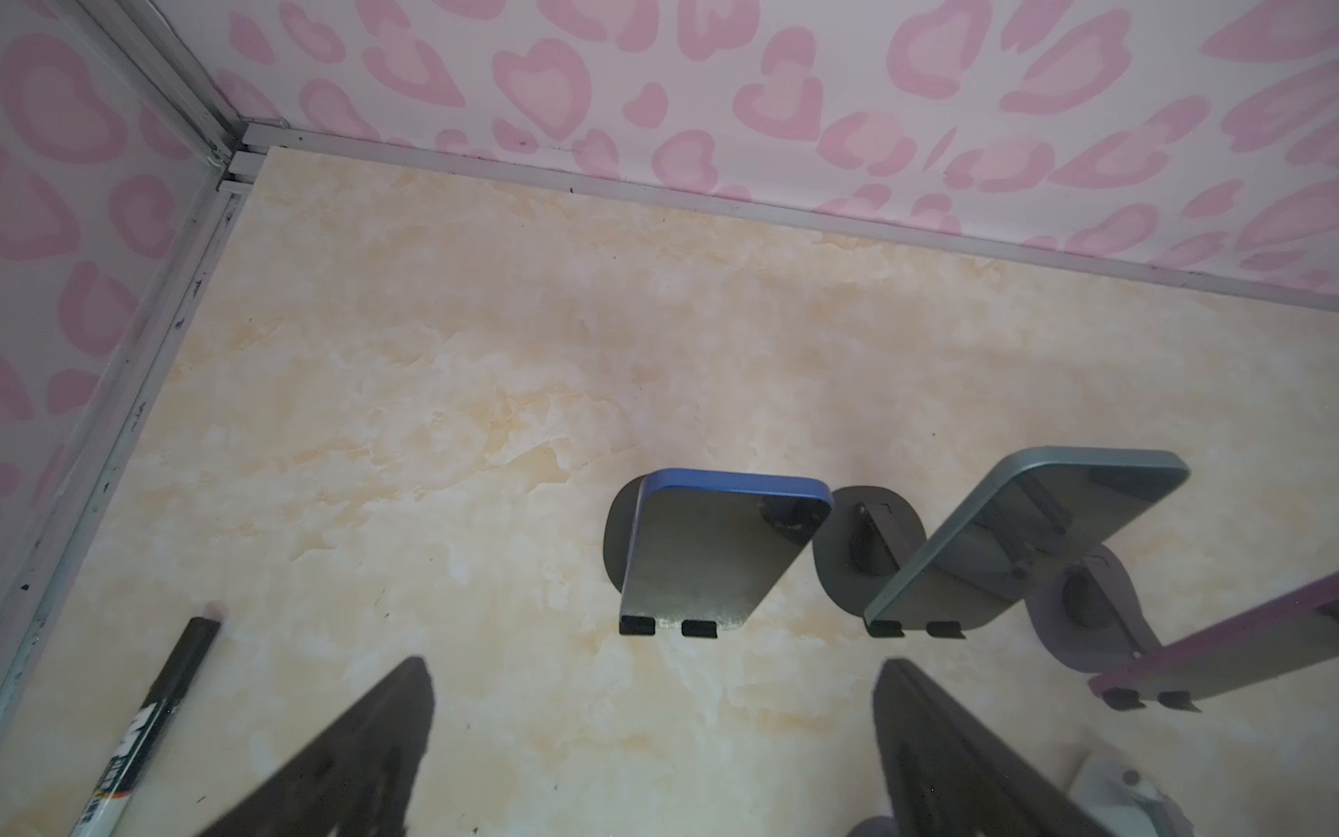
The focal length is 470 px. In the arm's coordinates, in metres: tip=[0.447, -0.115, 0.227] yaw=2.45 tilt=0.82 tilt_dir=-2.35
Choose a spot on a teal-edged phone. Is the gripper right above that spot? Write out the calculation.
Teal-edged phone: pixel (1015, 536)
Going straight down, the gripper lands at: (618, 630)
Gap right in the picture ≈ 0.166 m
Gap up in the picture ≈ 0.038 m
Picture right, in the arm's axes = (cos(yaw), sin(yaw)) = (cos(2.45), sin(2.45)) = (-0.770, 0.638)
Picture up, in the arm's axes = (-sin(yaw), cos(yaw)) = (-0.638, -0.770)
Move = gap right · picture right + gap up · picture up = 0.166 · (-0.770, 0.638) + 0.038 · (-0.638, -0.770) = (-0.152, 0.077) m
Goal = tip + move = (0.447, -0.115) + (-0.152, 0.077) = (0.295, -0.038) m
Length of the move = √((-0.152)² + 0.077²) = 0.170 m
Lined up (within 0.02 m)? 0.170 ≥ 0.02, so no
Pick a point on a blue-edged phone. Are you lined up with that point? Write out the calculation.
Blue-edged phone: pixel (713, 552)
Going straight down, the gripper lands at: (618, 630)
Gap right in the picture ≈ 0.036 m
Gap up in the picture ≈ 0.033 m
Picture right, in the arm's axes = (cos(yaw), sin(yaw)) = (cos(2.45), sin(2.45)) = (-0.770, 0.638)
Picture up, in the arm's axes = (-sin(yaw), cos(yaw)) = (-0.638, -0.770)
Move = gap right · picture right + gap up · picture up = 0.036 · (-0.770, 0.638) + 0.033 · (-0.638, -0.770) = (-0.049, -0.002) m
Goal = tip + move = (0.447, -0.115) + (-0.049, -0.002) = (0.398, -0.117) m
Length of the move = √((-0.049)² + (-0.002)²) = 0.049 m
Lined up (within 0.02 m)? 0.049 ≥ 0.02, so no
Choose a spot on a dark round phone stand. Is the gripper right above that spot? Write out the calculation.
Dark round phone stand: pixel (616, 536)
Going straight down, the gripper lands at: (618, 630)
Gap right in the picture ≈ -0.002 m
Gap up in the picture ≈ 0.054 m
Picture right, in the arm's axes = (cos(yaw), sin(yaw)) = (cos(2.45), sin(2.45)) = (-0.770, 0.638)
Picture up, in the arm's axes = (-sin(yaw), cos(yaw)) = (-0.638, -0.770)
Move = gap right · picture right + gap up · picture up = -0.002 · (-0.770, 0.638) + 0.054 · (-0.638, -0.770) = (-0.033, -0.043) m
Goal = tip + move = (0.447, -0.115) + (-0.033, -0.043) = (0.414, -0.158) m
Length of the move = √((-0.033)² + (-0.043)²) = 0.054 m
Lined up (within 0.02 m)? 0.054 ≥ 0.02, so no
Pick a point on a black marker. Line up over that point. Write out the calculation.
Black marker: pixel (155, 724)
Going straight down, the gripper lands at: (618, 630)
Gap right in the picture ≈ -0.251 m
Gap up in the picture ≈ -0.042 m
Picture right, in the arm's axes = (cos(yaw), sin(yaw)) = (cos(2.45), sin(2.45)) = (-0.770, 0.638)
Picture up, in the arm's axes = (-sin(yaw), cos(yaw)) = (-0.638, -0.770)
Move = gap right · picture right + gap up · picture up = -0.251 · (-0.770, 0.638) + (-0.042) · (-0.638, -0.770) = (0.220, -0.128) m
Goal = tip + move = (0.447, -0.115) + (0.220, -0.128) = (0.667, -0.243) m
Length of the move = √(0.220² + (-0.128)²) = 0.255 m
Lined up to begin with (within 0.02 m)? 0.255 ≥ 0.02, so no
